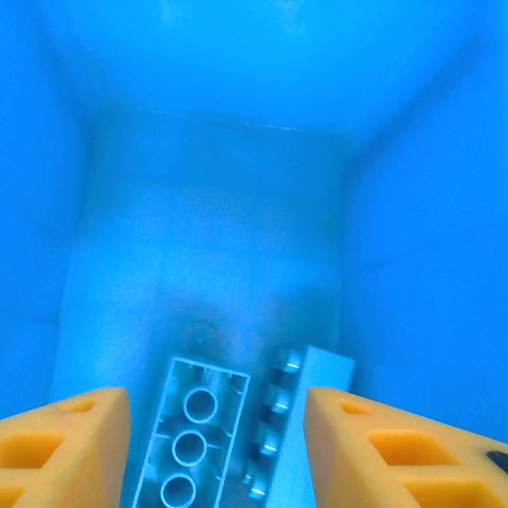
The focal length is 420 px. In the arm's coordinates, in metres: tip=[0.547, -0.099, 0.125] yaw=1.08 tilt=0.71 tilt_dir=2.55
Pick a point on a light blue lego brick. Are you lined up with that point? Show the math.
Light blue lego brick: pixel (185, 466)
Going straight down, the gripper lands at: (199, 390)
Offset right in the picture ≈ -0.005 m
Offset up in the picture ≈ -0.029 m
Picture right, in the arm's axes = (cos(yaw), sin(yaw)) = (cos(1.08), sin(1.08)) = (0.471, 0.882)
Picture up, in the arm's axes = (-sin(yaw), cos(yaw)) = (-0.882, 0.471)
Move = offset right × picture right + offset up × picture up = -0.005 × (0.471, 0.882) + (-0.029) × (-0.882, 0.471) = (0.023, -0.018) m
Goal = tip + move = (0.547, -0.099) + (0.023, -0.018) = (0.570, -0.117) m
Distance to move = √(0.023² + (-0.018)²) = 0.029 m
Lined up (within 0.02 m)? 0.029 ≥ 0.02, so no
